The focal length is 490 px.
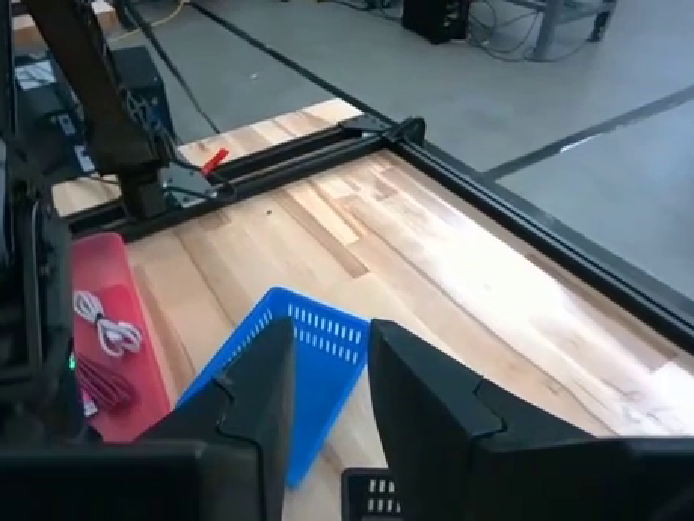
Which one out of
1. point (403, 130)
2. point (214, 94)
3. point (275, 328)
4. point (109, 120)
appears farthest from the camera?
point (214, 94)

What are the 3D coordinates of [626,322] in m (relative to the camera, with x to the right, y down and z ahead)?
(0.278, 0.062, 0.523)

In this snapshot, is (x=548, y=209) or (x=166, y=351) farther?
(x=548, y=209)

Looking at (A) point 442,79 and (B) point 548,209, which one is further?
(A) point 442,79

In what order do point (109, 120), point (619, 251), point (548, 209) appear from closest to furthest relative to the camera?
point (109, 120)
point (619, 251)
point (548, 209)

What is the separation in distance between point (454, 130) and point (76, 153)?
181.4cm

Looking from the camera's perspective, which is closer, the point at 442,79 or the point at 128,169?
the point at 128,169

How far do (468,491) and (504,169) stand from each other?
2404mm

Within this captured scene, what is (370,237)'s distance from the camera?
0.61m

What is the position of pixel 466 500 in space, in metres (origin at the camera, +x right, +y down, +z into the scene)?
(0.015, 0.031, 0.066)

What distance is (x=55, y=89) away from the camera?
233.3 centimetres

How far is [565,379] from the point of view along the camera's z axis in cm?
47.0

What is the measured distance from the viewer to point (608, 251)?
6.345ft

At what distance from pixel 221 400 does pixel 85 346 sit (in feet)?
1.56

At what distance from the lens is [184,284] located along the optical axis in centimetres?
54.1

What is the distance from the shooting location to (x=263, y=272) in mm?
560

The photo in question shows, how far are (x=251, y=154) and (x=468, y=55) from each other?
3.02 metres

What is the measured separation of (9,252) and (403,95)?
9.509 feet

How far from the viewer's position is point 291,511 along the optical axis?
0.37 m

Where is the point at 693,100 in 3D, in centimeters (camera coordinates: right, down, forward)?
(185.3, -86.2, 284.1)

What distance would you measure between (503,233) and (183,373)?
16.03 inches

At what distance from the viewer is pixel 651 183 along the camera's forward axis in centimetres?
226.5

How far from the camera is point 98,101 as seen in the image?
0.44m
